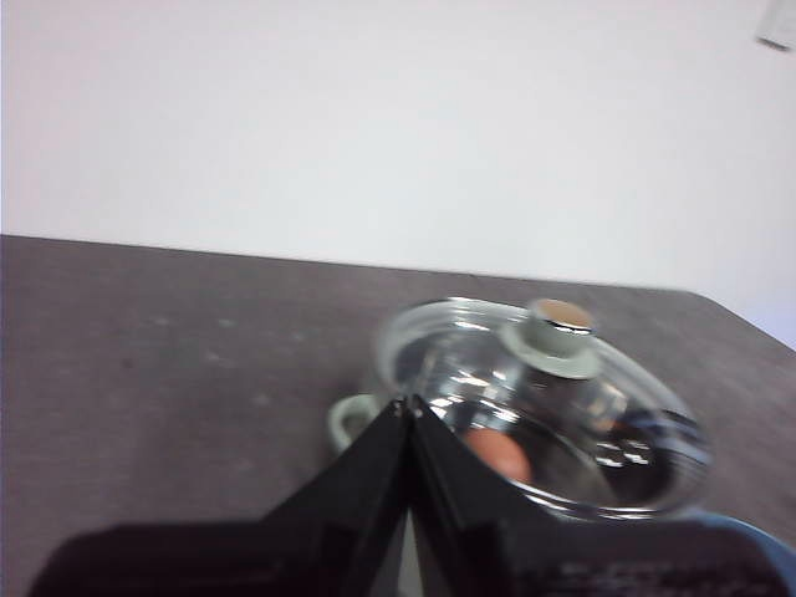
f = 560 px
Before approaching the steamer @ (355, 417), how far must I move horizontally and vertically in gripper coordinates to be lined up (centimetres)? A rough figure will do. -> left 3 centimetres, down 13 centimetres
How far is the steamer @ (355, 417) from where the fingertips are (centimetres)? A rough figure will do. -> 24 centimetres
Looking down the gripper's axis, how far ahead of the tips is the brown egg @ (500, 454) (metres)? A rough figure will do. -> 0.23 metres
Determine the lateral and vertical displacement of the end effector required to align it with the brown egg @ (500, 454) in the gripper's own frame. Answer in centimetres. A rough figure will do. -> right 7 centimetres, down 18 centimetres
